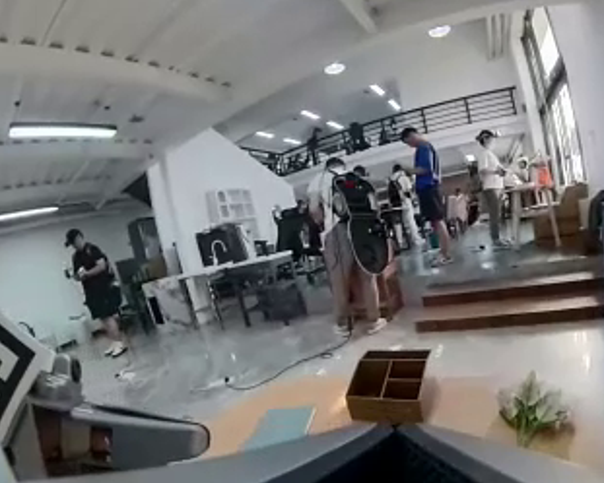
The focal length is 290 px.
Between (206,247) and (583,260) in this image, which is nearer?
(583,260)

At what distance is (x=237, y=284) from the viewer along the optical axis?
374.3cm

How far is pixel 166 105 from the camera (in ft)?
11.34

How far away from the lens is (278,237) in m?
4.28

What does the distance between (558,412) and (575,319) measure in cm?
162.2

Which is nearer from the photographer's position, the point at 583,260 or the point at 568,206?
the point at 583,260

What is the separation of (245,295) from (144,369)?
4.870 feet

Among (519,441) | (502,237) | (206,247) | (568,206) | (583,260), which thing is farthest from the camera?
(206,247)

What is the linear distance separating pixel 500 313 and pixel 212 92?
3.56 meters

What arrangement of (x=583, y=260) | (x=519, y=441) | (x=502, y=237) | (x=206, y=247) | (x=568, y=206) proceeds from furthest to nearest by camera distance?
(x=206, y=247) → (x=502, y=237) → (x=568, y=206) → (x=583, y=260) → (x=519, y=441)

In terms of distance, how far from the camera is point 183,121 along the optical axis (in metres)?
3.96

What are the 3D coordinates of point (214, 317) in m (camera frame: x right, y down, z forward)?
(-1.319, 1.080, 4.368)

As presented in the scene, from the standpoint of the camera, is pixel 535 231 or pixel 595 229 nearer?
pixel 595 229

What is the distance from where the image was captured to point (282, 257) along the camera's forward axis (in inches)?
128.31

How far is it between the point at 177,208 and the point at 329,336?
3.26 metres

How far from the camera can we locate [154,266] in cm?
478.6

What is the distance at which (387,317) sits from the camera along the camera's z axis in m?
2.46

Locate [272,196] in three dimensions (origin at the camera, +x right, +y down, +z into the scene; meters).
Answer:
(-0.566, -0.851, 5.795)

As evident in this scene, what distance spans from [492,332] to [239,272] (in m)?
2.86

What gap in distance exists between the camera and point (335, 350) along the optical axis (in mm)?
2131

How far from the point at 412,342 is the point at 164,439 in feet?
6.47

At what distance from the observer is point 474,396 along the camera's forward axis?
540mm

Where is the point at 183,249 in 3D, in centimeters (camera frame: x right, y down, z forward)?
(-181.1, 9.4, 460.1)
